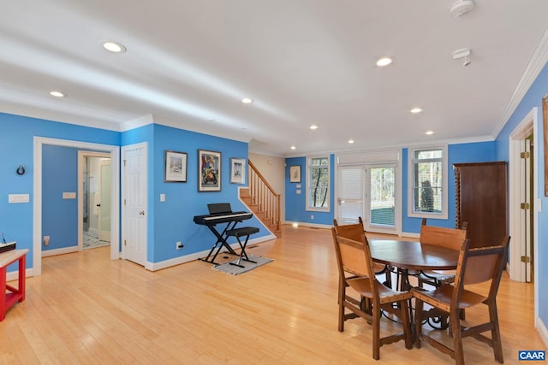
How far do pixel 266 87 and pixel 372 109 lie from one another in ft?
5.62

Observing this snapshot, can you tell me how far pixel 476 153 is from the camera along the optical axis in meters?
5.54

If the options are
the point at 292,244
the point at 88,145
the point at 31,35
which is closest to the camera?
the point at 31,35

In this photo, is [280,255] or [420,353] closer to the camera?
[420,353]

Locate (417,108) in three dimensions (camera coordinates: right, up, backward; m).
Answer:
(2.00, 1.04, -3.53)

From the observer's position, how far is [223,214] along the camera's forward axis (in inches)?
183

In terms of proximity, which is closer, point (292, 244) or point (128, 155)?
point (128, 155)

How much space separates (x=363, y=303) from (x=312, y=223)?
568 cm

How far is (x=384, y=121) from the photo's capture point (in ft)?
14.1

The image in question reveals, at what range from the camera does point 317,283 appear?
344cm

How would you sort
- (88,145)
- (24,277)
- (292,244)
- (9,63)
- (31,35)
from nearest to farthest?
1. (31,35)
2. (9,63)
3. (24,277)
4. (88,145)
5. (292,244)

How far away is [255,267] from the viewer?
4.05 m

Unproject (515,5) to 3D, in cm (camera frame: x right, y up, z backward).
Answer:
(143, 105, -150)

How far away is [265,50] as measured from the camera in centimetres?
202

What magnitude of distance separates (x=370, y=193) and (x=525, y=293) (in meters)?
4.04

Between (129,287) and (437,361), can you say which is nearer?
(437,361)

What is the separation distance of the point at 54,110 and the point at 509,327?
6036mm

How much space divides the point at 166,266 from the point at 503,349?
162 inches

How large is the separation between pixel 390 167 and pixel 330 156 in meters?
1.75

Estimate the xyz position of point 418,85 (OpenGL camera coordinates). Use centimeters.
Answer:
(155, 105, -271)

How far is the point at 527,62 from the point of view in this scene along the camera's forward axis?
86.4 inches

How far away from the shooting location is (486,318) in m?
2.51

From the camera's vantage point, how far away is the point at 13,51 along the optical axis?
204 cm
